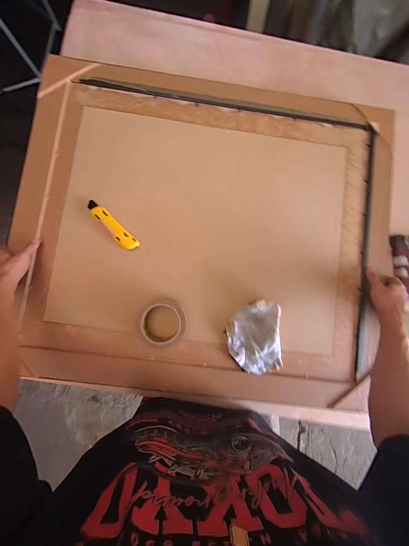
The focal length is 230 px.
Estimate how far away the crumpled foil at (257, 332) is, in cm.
51.7
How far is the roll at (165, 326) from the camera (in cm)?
49.6
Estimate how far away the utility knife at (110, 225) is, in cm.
52.7
